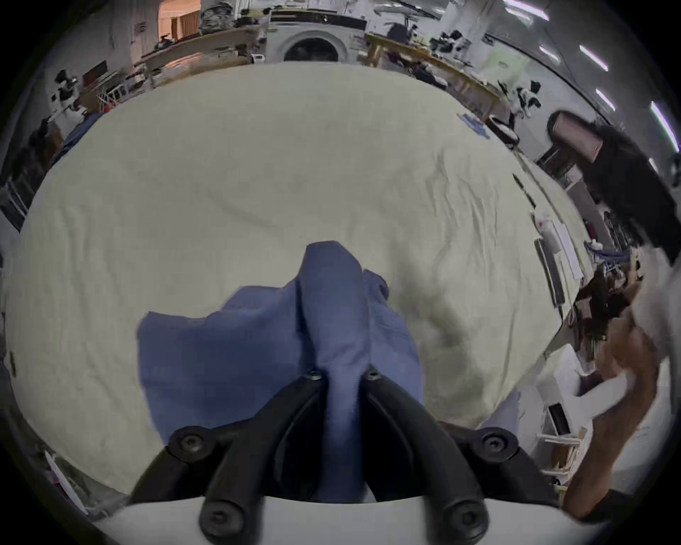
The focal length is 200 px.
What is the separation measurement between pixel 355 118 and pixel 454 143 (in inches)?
10.52

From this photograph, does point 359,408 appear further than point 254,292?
No

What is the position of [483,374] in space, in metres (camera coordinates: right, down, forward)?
(0.188, 0.135, 0.202)

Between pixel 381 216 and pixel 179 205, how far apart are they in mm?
256

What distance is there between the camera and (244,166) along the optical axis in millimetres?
227

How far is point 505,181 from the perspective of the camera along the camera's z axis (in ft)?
1.305

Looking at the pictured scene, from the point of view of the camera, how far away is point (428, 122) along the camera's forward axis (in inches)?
16.02

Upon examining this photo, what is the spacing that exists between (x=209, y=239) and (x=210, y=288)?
55 mm

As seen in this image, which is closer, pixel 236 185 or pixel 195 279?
pixel 195 279

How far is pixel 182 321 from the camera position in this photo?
0.144 metres

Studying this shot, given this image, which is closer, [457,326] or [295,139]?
[457,326]

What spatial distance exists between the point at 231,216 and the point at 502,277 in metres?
0.400

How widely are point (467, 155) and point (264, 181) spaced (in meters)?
0.472

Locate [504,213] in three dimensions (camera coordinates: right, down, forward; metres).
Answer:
(0.352, -0.128, 0.330)

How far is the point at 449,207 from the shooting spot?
28.5cm

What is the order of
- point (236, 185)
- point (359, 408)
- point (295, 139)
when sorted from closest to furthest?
point (359, 408), point (236, 185), point (295, 139)

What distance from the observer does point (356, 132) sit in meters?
0.305

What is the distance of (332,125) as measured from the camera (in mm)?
299

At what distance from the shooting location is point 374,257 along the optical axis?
0.733 ft

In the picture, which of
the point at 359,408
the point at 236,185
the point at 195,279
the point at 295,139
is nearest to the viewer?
the point at 359,408

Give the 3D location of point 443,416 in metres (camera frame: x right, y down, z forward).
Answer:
(0.117, 0.165, 0.174)

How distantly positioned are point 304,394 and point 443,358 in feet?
0.609

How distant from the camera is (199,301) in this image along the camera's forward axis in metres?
0.160
